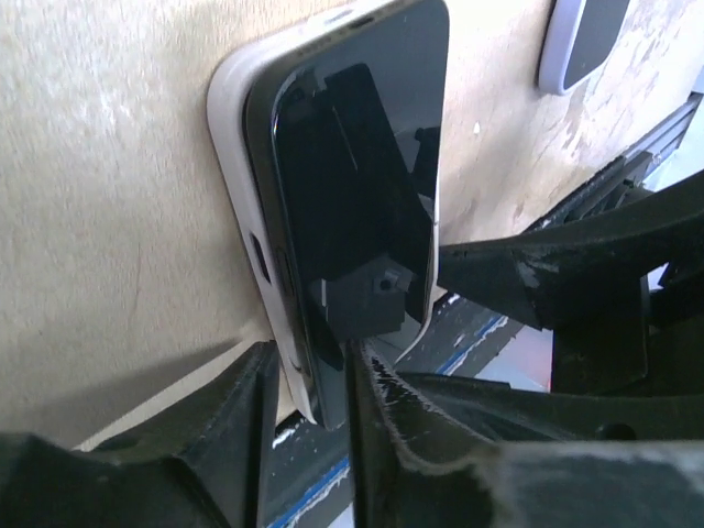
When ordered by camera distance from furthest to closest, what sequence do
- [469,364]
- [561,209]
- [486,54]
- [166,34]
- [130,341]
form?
[561,209] → [469,364] → [486,54] → [130,341] → [166,34]

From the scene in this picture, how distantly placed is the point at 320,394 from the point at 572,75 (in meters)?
0.190

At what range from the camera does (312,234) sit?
12.7 cm

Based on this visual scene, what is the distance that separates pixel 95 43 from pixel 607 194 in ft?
1.430

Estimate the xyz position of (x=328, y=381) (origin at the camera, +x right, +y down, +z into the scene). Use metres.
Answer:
(-0.008, 0.041, 0.164)

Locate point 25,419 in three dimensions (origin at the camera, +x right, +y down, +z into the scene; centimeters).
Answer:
(-7.6, 3.6, 10.6)

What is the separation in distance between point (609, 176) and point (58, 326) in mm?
457

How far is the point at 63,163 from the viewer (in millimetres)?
89

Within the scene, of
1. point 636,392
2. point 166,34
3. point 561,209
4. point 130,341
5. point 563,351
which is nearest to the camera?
point 166,34

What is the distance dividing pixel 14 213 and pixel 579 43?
9.03 inches

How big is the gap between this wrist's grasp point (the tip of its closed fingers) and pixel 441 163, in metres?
0.099

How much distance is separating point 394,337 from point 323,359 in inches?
1.62

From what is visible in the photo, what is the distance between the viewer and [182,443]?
72 millimetres

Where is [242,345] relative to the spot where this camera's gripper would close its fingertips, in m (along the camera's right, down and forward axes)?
(-0.024, 0.001, 0.007)

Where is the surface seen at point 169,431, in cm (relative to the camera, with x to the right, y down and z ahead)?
(-3.1, 2.8, 7.8)

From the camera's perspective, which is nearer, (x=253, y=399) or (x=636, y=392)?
(x=253, y=399)

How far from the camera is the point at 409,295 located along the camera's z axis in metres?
0.182

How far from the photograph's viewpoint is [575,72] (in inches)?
9.05

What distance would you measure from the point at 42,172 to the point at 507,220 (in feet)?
0.843

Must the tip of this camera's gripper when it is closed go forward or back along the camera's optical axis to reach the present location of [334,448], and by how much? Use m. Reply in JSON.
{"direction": "forward", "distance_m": 0.092}

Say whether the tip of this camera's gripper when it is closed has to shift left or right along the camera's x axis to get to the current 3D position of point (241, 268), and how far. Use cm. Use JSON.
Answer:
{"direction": "left", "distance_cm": 2.0}

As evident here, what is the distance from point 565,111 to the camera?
284mm

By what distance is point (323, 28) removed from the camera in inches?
4.40

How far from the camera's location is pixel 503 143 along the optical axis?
23.8 centimetres

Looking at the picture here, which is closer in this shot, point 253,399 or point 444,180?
point 253,399

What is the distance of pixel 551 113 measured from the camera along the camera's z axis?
267 mm

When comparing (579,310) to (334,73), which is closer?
(334,73)
